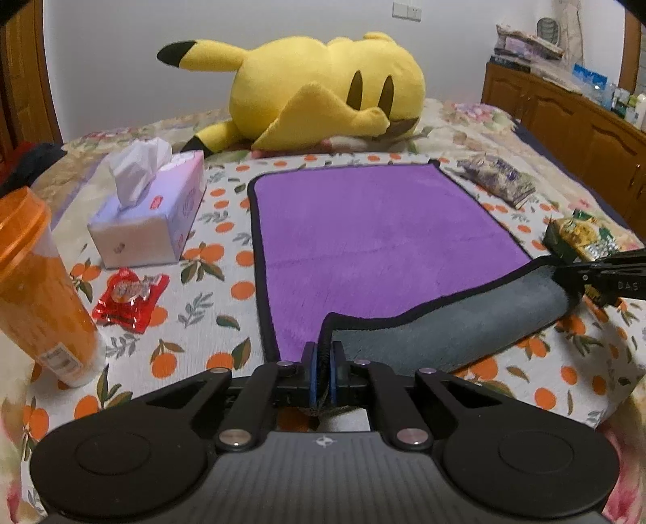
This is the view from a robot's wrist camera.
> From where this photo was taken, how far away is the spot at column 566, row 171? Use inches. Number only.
24.8
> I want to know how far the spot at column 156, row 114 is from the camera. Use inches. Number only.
48.9
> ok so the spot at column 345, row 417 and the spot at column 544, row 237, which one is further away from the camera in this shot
spot at column 544, row 237
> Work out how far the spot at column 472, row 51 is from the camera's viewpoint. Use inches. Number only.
50.1
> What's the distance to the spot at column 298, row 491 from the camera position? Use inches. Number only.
1.7
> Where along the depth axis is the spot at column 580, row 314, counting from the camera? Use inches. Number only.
9.0
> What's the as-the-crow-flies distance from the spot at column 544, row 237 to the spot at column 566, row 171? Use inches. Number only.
23.3
